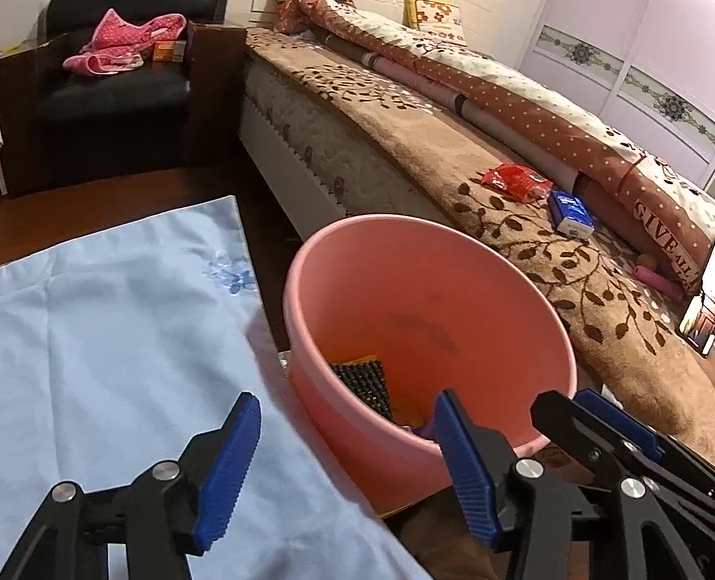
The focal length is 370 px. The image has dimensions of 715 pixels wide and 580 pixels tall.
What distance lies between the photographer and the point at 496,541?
61 mm

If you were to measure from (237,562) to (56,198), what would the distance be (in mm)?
1370

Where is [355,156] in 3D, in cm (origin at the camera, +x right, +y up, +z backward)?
(-0.4, 25.3, -67.0)

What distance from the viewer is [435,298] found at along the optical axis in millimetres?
371

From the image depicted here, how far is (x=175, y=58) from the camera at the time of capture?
44.83 inches

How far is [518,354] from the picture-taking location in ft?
1.017

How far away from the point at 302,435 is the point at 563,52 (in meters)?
3.137

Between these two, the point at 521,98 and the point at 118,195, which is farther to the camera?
the point at 118,195

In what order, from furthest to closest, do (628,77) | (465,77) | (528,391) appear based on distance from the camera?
(628,77), (465,77), (528,391)

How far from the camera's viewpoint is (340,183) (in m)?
0.733

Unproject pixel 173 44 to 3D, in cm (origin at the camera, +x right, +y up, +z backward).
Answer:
(-71.9, 98.9, -109.8)

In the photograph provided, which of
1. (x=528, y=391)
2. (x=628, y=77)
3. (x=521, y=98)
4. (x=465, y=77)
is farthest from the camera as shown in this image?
(x=628, y=77)

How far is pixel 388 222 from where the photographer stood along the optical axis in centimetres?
31.5

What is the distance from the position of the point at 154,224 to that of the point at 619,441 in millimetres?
326

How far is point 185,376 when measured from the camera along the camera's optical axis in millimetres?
200

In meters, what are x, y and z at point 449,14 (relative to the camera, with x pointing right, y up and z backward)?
(0.540, 1.612, -1.666)

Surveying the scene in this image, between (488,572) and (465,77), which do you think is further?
(465,77)

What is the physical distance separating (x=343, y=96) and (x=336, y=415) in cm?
69.2

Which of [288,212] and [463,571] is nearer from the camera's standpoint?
[463,571]

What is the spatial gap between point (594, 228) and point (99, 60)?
1.515m

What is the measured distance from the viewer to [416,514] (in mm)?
410

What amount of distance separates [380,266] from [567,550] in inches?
11.81

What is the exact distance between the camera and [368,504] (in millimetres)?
186
